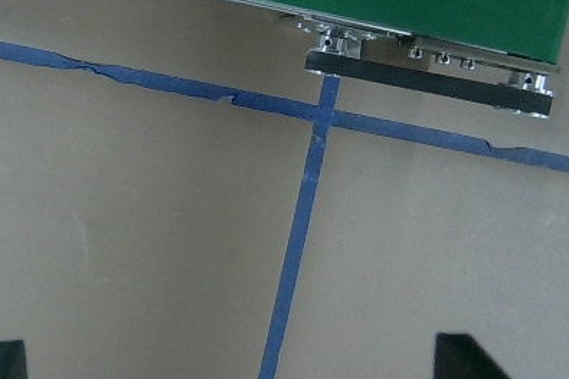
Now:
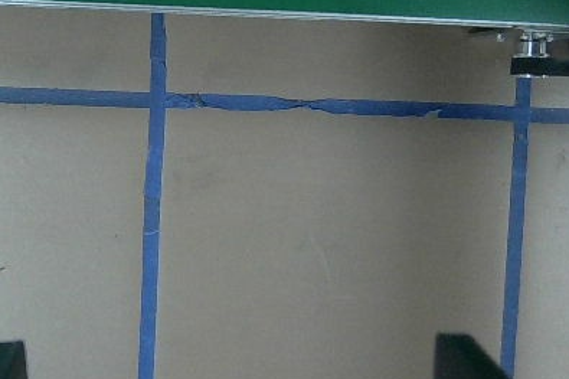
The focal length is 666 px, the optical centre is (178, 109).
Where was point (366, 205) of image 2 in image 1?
[140, 185]
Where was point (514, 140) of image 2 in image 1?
[311, 141]
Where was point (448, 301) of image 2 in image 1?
[213, 301]
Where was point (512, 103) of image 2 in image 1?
[314, 101]
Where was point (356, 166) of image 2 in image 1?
[135, 142]
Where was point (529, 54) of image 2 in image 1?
[323, 48]
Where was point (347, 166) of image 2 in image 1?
[126, 140]
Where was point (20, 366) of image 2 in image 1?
on the gripper
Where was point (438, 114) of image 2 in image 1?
[232, 101]
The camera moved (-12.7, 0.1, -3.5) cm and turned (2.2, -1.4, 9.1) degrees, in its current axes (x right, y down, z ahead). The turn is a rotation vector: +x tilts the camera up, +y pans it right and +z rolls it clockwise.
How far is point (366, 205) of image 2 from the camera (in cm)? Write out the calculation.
In image 1: (140, 185)
Lens distortion: small
Without the rotation = (140, 185) rotated by (-2.2, 1.4, -9.1) degrees = (171, 215)
Parallax in x = 171 - 366 = -195 px
Pixels from centre = 171 - 178 = -7 px
Depth = (focal length · move right - pixels from centre · move ahead) / parallax = (666 · (-12.7) - (-7) · (-3.5)) / (-195) = (-8458.2 - 24.5) / (-195) = -8482.7 / (-195) = 43.5 cm
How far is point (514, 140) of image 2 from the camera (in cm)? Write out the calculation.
In image 1: (311, 141)
Lens distortion: small
Without the rotation = (311, 141) rotated by (-2.2, 1.4, -9.1) degrees = (334, 144)
Parallax in x = 334 - 514 = -180 px
Pixels from centre = 334 - 178 = 156 px
Depth = (focal length · move right - pixels from centre · move ahead) / parallax = (666 · (-12.7) - 156 · (-3.5)) / (-180) = (-8458.2 - (-546)) / (-180) = -7912.2 / (-180) = 44.0 cm
